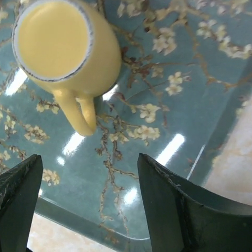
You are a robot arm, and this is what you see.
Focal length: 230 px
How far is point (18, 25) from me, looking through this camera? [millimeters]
Depth: 141mm.
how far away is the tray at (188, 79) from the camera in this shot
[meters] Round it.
Somewhere near 0.24m.
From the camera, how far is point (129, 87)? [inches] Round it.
About 10in from the camera.
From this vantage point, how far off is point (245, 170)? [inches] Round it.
Approximately 10in.
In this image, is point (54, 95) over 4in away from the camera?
Yes.
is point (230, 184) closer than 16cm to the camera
No.
